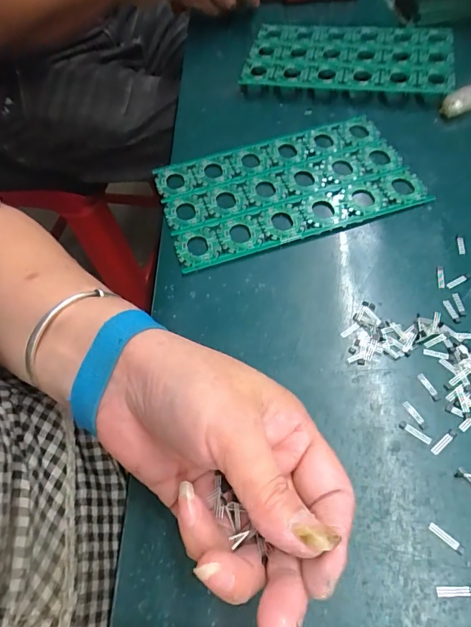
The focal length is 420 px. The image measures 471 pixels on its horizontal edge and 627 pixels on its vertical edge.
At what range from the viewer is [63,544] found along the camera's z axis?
0.809 feet

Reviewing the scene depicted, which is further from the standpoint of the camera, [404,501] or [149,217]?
[149,217]

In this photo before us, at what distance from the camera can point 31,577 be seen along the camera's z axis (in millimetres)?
221

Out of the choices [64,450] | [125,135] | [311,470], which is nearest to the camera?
[311,470]

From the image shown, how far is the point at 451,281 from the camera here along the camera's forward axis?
0.290 metres

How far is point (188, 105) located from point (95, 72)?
30.0 centimetres

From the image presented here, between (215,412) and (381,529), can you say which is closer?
(215,412)

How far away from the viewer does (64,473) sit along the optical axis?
269 millimetres

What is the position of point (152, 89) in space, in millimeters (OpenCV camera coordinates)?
(-126, -341, 637)

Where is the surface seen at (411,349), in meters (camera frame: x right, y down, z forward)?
(0.111, 0.023, 0.263)

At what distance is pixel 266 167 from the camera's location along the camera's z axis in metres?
0.372

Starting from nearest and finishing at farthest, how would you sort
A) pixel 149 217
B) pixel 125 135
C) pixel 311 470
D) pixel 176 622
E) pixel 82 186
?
pixel 311 470
pixel 176 622
pixel 125 135
pixel 82 186
pixel 149 217

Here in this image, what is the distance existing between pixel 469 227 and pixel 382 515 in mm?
218

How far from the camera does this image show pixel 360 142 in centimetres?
38.6

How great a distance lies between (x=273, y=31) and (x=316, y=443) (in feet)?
1.803

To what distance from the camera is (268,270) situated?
30.8 cm

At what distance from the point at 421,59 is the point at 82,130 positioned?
47.0cm

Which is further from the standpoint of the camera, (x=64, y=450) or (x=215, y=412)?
(x=64, y=450)

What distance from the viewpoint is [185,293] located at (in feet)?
0.987

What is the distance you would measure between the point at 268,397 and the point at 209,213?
20.0cm

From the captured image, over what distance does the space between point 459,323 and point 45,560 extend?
0.284 metres

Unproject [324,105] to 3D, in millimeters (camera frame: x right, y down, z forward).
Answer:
(91, -212, 428)

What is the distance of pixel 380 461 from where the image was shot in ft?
0.749
